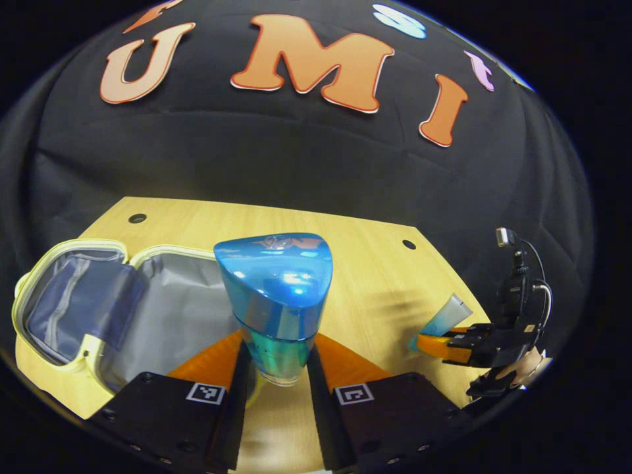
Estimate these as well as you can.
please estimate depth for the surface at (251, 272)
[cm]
Estimated at 7 cm.
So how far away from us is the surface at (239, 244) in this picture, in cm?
The depth is 8 cm.
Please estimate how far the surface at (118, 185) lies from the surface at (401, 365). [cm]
They're about 87 cm apart.
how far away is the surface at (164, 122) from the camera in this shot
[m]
Estimated at 0.35 m.
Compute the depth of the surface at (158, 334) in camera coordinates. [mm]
Depth: 196 mm.
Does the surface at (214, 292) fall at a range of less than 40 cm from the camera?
yes
